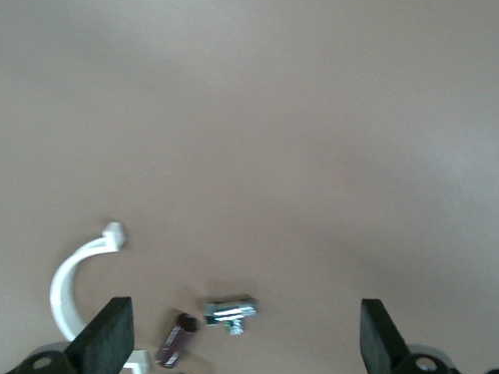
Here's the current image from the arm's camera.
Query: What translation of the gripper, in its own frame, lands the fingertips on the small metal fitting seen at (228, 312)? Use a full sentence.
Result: The TCP reaches the small metal fitting seen at (228, 312) after a tool-frame translation of 3.9 cm left, 12.3 cm down and 27.6 cm forward.
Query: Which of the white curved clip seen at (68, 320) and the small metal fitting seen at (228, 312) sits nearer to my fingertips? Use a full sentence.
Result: The jaws are nearer to one of the white curved clip seen at (68, 320) and the small metal fitting seen at (228, 312), namely the small metal fitting.
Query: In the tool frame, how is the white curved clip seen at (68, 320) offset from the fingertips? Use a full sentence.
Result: In the end effector's own frame, reaching the white curved clip seen at (68, 320) takes a move of 23.6 cm left, 14.2 cm down and 29.3 cm forward.
